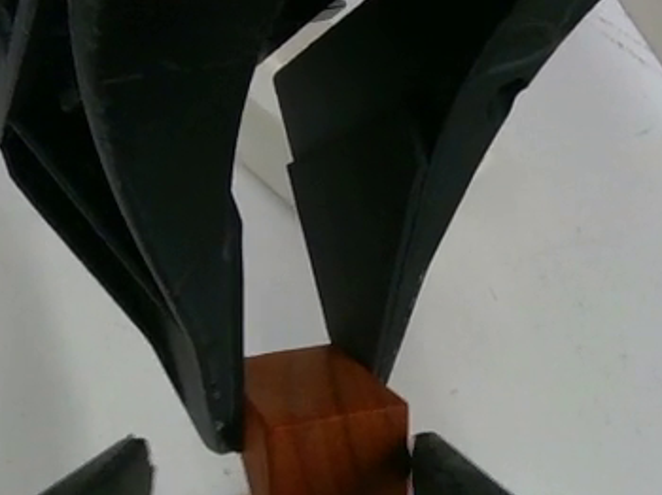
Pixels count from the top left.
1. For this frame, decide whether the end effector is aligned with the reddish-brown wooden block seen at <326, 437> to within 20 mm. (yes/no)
yes
